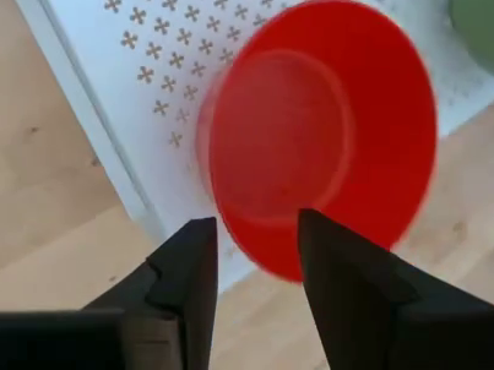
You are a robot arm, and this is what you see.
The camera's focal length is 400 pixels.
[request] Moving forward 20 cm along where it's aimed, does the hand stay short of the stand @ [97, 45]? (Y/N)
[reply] N
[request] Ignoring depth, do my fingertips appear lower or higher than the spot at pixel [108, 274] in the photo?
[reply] The fingertips are higher in the photo.
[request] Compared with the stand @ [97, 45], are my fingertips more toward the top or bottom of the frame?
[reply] The fingertips are closer to the bottom edge than the stand @ [97, 45].
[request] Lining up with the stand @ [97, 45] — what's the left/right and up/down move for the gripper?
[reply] To face the stand @ [97, 45] head-on, the hand should translate 6.3 cm left and 4.0 cm up.
